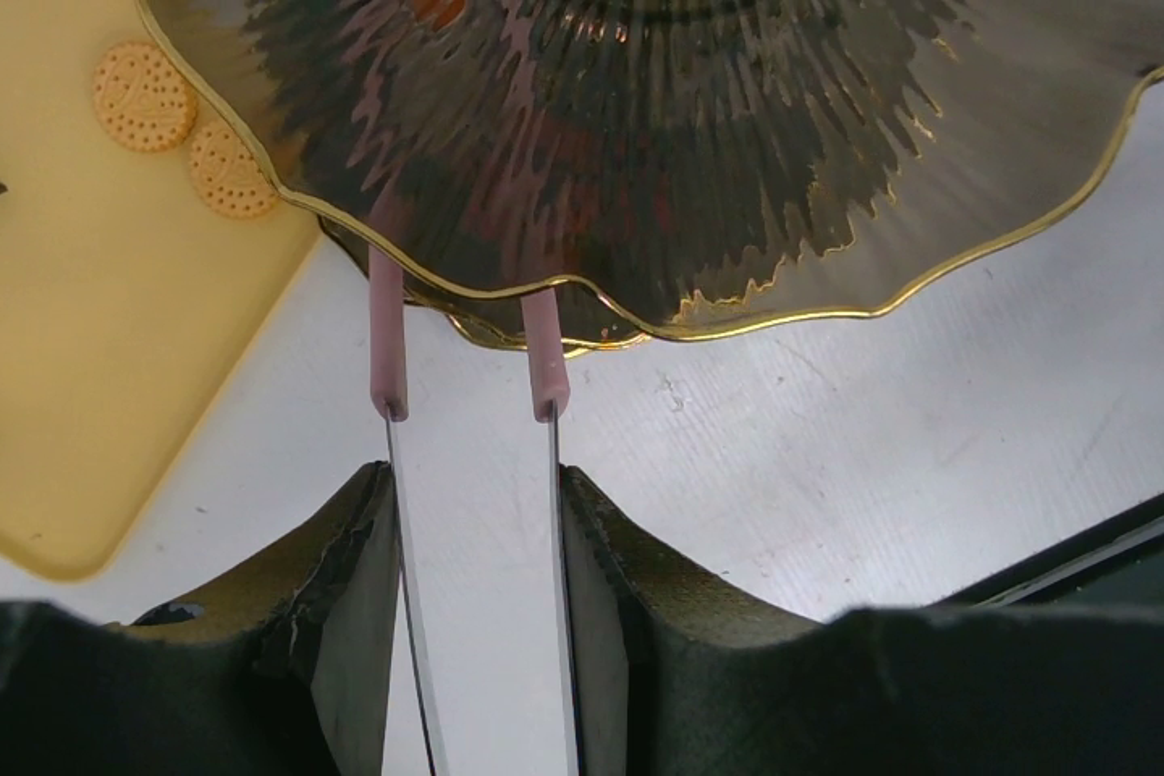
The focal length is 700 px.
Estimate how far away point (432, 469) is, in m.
0.39
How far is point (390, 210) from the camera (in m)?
0.11
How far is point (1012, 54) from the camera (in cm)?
9.6
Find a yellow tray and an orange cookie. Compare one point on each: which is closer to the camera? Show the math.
Yellow tray: at (71, 307), depth ≈ 36.4 cm
Orange cookie: at (143, 92), depth ≈ 32.8 cm
Compare the depths: 32.8 < 36.4
Closer: orange cookie
